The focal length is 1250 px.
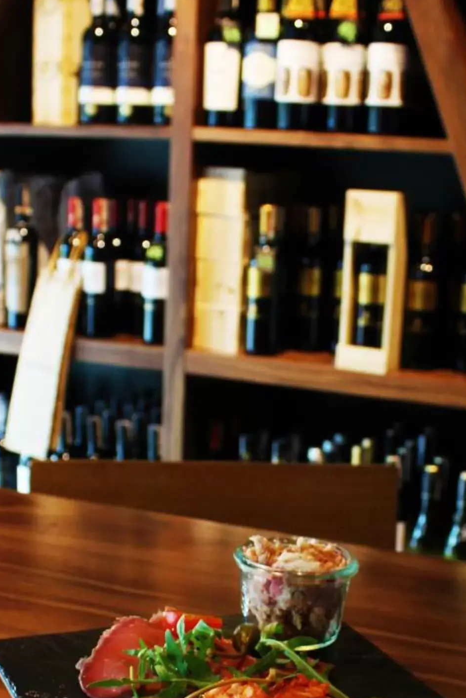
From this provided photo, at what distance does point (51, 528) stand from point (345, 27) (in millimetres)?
1287

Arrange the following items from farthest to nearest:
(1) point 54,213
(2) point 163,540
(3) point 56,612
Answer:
(1) point 54,213, (2) point 163,540, (3) point 56,612

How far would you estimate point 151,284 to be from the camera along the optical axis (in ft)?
8.24

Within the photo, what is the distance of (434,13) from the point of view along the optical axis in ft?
7.10

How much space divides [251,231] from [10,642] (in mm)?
1673

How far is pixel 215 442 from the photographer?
2496 mm

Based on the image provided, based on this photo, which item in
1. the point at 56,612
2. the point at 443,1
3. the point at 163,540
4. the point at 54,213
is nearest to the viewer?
the point at 56,612

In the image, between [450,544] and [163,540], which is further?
[450,544]

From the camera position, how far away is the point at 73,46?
262 cm

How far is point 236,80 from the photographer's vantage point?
2.38 m

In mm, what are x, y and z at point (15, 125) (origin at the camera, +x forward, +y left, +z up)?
(2612, 441, 449)

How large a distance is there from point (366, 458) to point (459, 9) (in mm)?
841

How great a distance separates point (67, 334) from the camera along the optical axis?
2.54 metres

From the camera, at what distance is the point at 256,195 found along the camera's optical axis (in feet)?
7.99

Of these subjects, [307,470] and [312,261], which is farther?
[312,261]

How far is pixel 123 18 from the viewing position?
8.52 ft

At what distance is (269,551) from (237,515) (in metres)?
0.63

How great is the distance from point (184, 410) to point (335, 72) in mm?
693

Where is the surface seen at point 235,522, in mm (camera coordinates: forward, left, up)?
(1556, -3, -217)

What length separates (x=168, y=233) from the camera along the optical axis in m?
2.47

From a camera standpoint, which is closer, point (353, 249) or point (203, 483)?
point (203, 483)

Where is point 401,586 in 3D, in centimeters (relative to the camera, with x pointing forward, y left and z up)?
(121, -17, -23)

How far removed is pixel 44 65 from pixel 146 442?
31.4 inches
